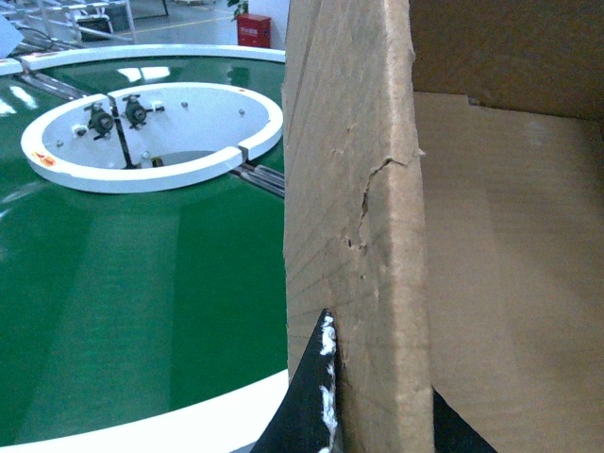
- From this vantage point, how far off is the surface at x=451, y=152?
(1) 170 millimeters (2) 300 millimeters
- 2
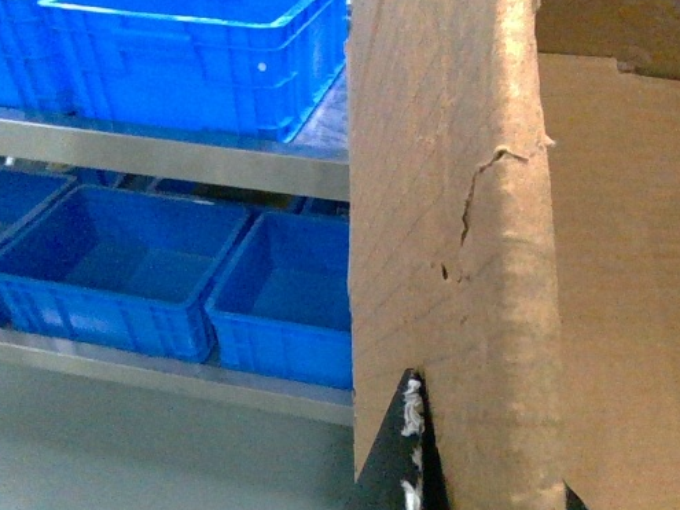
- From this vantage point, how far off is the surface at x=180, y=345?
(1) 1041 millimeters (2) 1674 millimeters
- 1
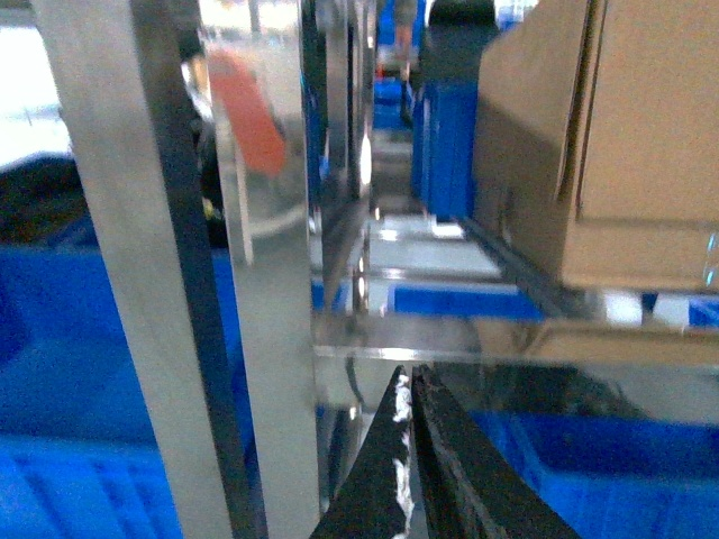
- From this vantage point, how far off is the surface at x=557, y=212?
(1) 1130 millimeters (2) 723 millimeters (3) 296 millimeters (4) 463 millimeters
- 3
